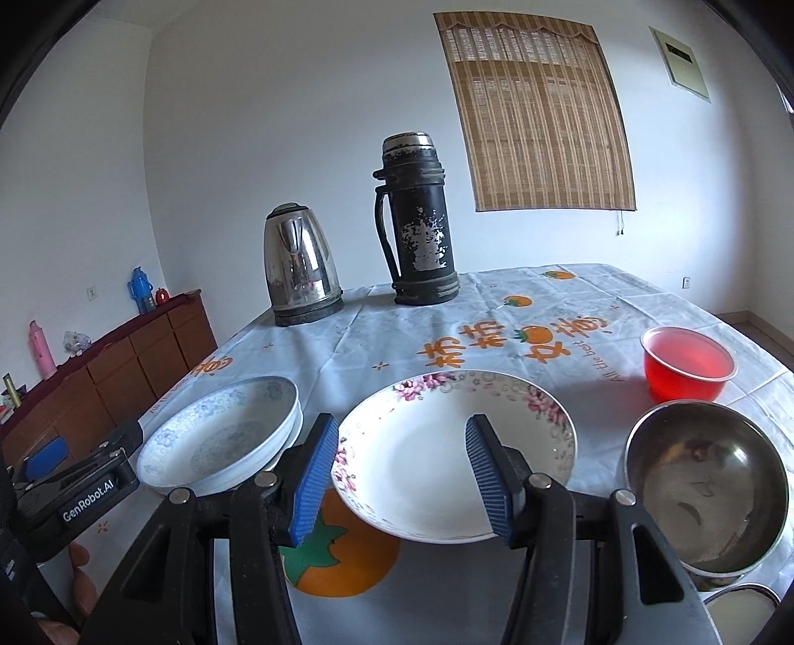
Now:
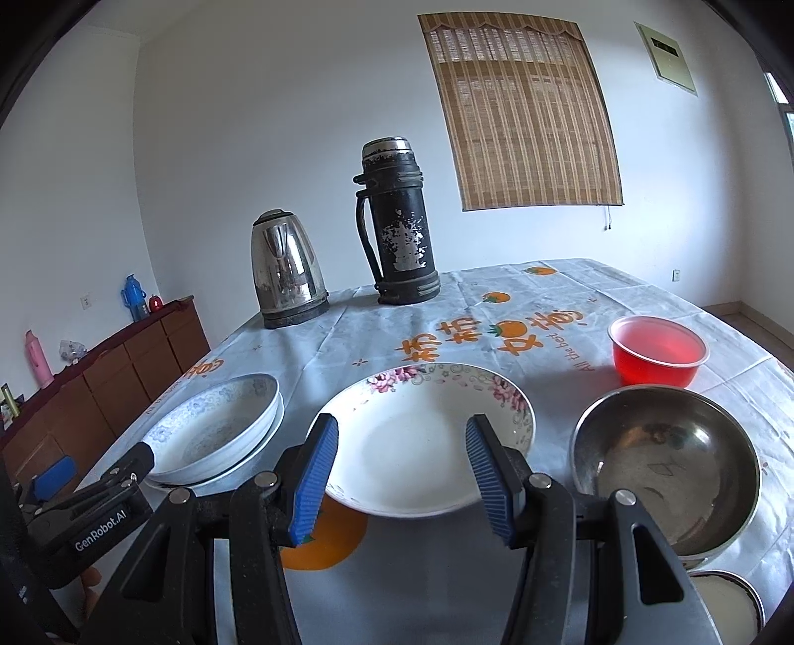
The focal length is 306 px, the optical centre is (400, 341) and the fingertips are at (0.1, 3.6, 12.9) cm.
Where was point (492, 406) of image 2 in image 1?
[525, 418]
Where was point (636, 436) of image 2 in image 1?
[677, 453]
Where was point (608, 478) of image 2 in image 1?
[649, 495]
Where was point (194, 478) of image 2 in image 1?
[207, 491]
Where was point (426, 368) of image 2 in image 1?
[455, 376]
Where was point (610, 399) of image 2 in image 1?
[653, 415]
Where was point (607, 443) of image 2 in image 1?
[647, 460]
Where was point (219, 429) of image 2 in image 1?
[230, 435]
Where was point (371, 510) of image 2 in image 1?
[403, 533]
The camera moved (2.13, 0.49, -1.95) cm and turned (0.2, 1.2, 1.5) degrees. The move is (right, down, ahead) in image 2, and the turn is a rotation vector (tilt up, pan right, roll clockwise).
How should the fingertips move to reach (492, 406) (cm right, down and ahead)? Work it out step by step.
In image 1: (525, 418)
Lens distortion: too large to triangulate
Depth by eye ≈ 25.2 cm
Right of the camera ≈ 8.0 cm
Down from the camera ≈ 5.7 cm
From the fingertips = (right, down, depth) − fingertips = (8.0, 5.7, 25.2) − (0.1, 3.6, 12.9) = (7.9, 2.1, 12.3) cm
Would the fingertips close on that exact spot? no
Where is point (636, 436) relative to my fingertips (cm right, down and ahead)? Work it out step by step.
In image 1: (677, 453)
Lens distortion: too large to triangulate
Depth by eye ≈ 13.7 cm
Right of the camera ≈ 14.4 cm
Down from the camera ≈ 5.8 cm
From the fingertips = (right, down, depth) − fingertips = (14.4, 5.8, 13.7) − (0.1, 3.6, 12.9) = (14.3, 2.2, 0.8) cm
Would the fingertips close on that exact spot? no
